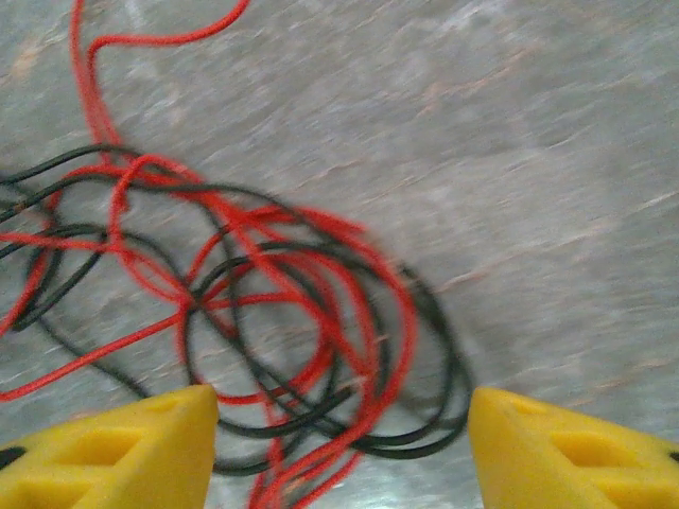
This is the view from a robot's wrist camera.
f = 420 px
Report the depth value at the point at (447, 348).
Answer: approximately 145 mm
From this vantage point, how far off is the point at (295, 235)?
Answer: approximately 162 mm
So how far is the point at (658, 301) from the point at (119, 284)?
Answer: approximately 204 mm
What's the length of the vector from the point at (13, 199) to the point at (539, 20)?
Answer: approximately 237 mm
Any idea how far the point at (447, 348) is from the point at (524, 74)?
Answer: approximately 102 mm
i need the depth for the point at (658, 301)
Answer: approximately 134 mm
